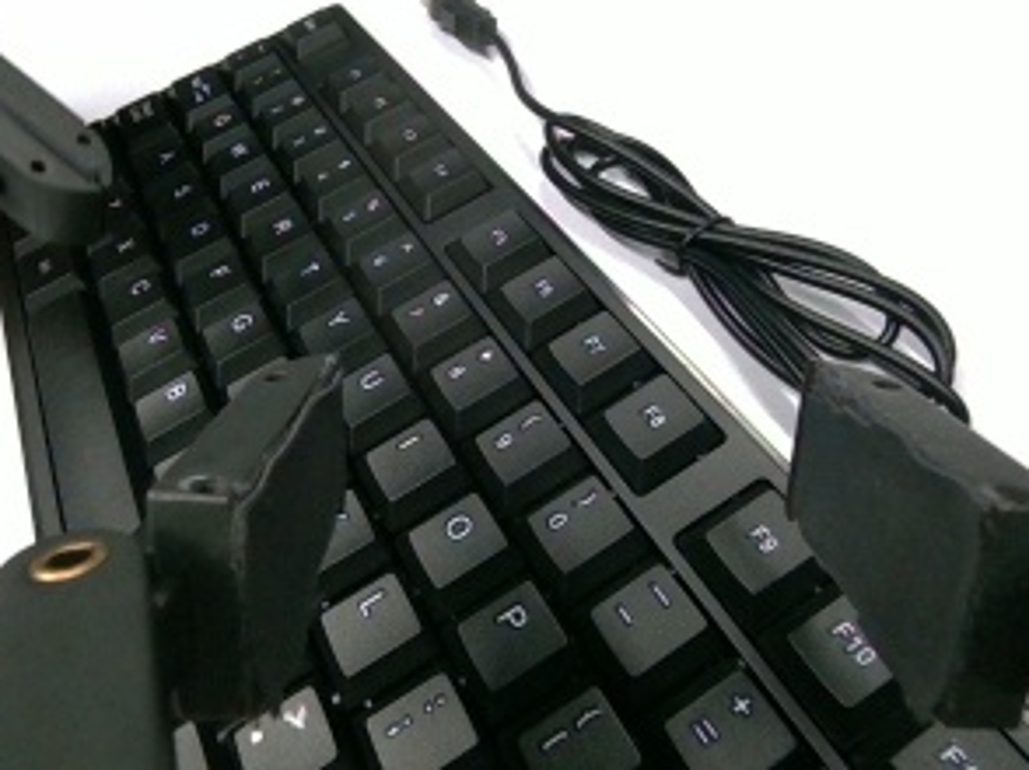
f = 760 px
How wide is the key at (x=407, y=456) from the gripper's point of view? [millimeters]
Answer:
I'd estimate 16 mm.
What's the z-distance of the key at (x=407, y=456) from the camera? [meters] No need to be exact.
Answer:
Somewhere near 0.14 m.
